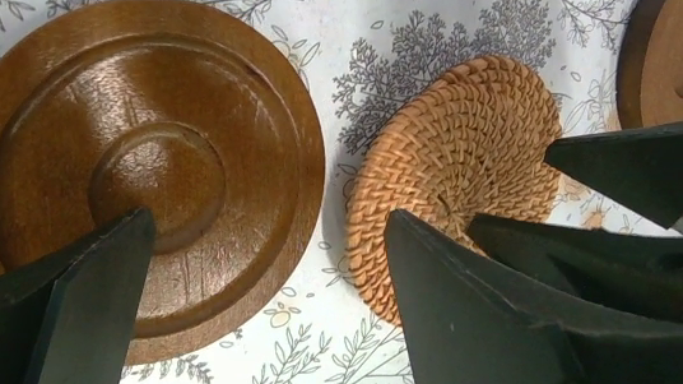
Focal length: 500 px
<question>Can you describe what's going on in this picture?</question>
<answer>Dark gripper fingers reach in over a white surface printed with leafy branches and small flowers. A round, glossy brown piece with ring-shaped grooves lies on the left, and a tan woven disc sits tilted near the fingers. Part of another brown round piece shows at the top right corner.</answer>
<question>Along the viewing direction, how far away is the dark brown coaster located at column 135, row 175 (inches)?</question>
<answer>5.5 in.</answer>
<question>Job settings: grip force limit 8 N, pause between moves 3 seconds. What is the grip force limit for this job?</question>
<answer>The grip force limit is 8 N.</answer>
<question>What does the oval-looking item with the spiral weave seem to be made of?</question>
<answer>It seems to be made of woven rattan or wicker.</answer>
<question>Left of the end effector or right of it, where's the dark brown coaster located at column 135, row 175?</question>
<answer>Left.</answer>
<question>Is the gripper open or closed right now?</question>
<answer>The gripper looks open, with its dark jaws spread apart.</answer>
